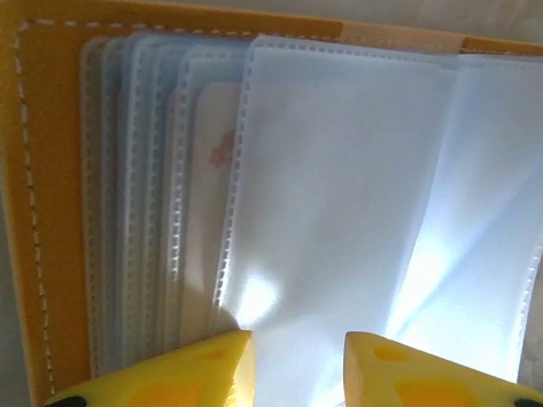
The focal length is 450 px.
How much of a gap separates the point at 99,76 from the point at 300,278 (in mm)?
59

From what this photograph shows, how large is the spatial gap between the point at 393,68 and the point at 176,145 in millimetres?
48

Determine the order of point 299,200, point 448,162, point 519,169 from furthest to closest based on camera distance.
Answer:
point 519,169 > point 448,162 > point 299,200

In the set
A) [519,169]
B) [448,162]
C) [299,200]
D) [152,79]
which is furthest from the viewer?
[519,169]

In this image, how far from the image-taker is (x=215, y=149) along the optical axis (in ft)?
0.25

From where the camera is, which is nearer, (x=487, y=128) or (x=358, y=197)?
(x=358, y=197)

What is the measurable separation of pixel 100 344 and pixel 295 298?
0.137 ft

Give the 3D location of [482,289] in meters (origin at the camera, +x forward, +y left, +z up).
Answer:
(0.173, -0.083, -0.034)

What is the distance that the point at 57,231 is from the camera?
0.235 feet

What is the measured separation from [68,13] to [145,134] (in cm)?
1.9

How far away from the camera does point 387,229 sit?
11.5 centimetres

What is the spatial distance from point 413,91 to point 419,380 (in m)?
0.06

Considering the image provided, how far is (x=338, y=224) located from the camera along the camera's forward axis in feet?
0.34

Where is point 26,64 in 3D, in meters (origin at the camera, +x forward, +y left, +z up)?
(0.060, 0.032, 0.018)

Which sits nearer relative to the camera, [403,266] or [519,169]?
[403,266]

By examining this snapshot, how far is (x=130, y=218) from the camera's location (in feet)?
0.24

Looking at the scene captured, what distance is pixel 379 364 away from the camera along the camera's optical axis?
0.07 metres

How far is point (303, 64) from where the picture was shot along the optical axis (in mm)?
77

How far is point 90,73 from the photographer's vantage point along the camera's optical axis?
6.5 centimetres

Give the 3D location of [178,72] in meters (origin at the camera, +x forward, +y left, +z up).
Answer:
(0.068, 0.014, 0.020)

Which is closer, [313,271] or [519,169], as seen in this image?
[313,271]

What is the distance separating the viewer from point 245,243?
87 mm
